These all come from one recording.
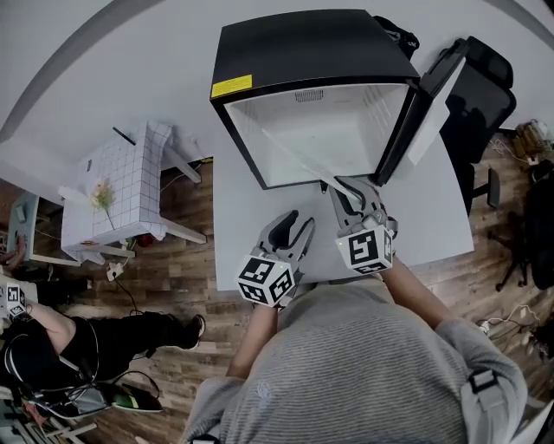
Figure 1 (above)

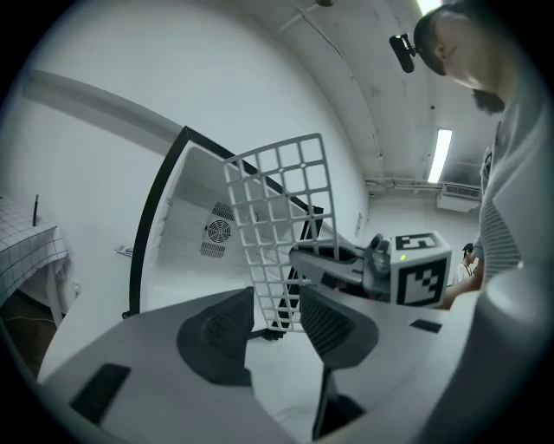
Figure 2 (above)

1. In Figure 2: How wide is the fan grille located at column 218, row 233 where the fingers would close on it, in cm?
8.1cm.
